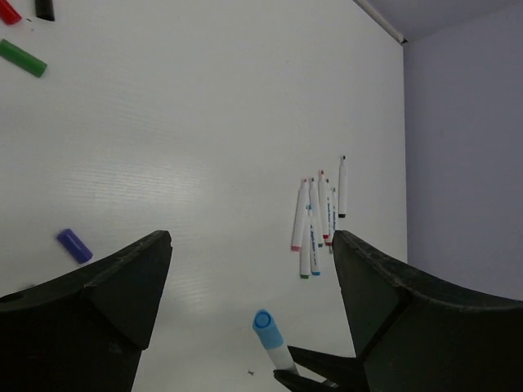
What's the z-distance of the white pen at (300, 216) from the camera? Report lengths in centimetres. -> Approximately 48.0 cm.
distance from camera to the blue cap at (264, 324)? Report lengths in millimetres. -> Looks like 175 mm.
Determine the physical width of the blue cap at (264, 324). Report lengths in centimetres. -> Looks like 1.1 cm.
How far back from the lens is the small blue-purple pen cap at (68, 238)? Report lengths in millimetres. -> 259 mm.
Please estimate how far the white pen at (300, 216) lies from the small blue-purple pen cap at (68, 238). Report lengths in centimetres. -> I'd say 30.8 cm.
